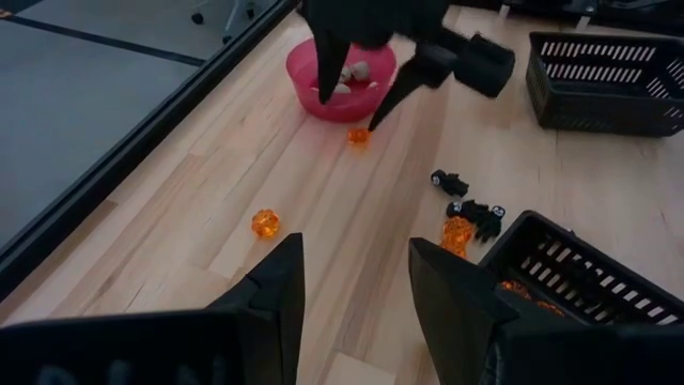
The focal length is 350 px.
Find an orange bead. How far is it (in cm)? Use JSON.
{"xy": [264, 220], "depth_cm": 28.9}
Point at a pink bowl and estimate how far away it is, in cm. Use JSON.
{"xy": [347, 107], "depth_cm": 35.9}
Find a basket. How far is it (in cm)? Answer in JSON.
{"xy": [604, 79], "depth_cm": 40.2}
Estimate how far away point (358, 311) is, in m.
0.252
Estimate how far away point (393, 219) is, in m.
0.300
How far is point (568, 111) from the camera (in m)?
0.335
